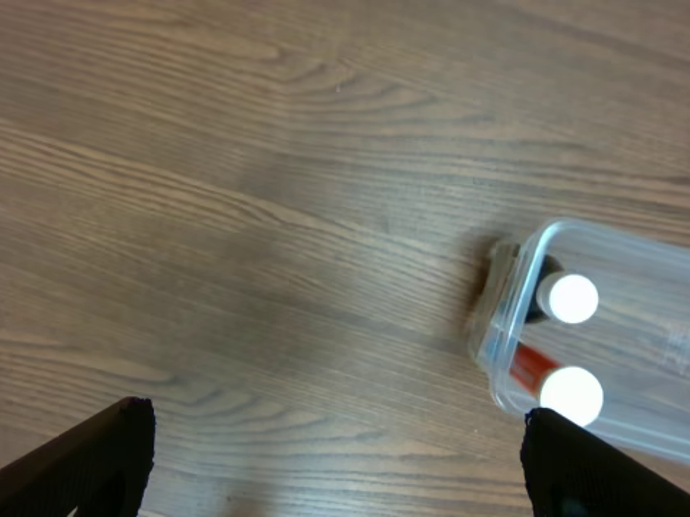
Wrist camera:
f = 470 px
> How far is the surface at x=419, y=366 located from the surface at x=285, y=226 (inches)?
6.4 inches
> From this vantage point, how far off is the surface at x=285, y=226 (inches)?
15.2 inches
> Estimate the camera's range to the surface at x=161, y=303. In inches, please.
15.1 inches
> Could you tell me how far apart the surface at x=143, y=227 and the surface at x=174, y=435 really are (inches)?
7.0 inches
